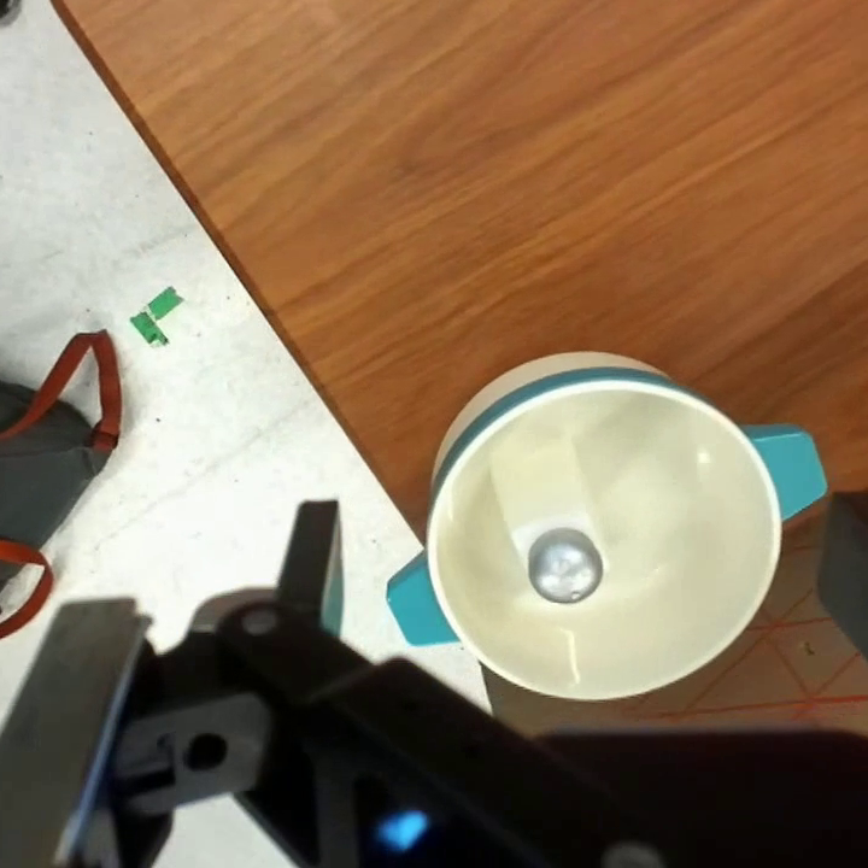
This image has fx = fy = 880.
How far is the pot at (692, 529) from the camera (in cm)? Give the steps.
True size ~ 12.8 cm
Edges: (541, 694), (668, 377)
Size in the image = sqrt((668 - 541)**2 + (694 - 377)**2) = 341 px
Depth = focal length * true size / size in the image = 880 * 12.8 / 341 = 33.0 cm
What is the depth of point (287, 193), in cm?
33.3
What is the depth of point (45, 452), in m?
1.025
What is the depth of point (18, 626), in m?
1.195
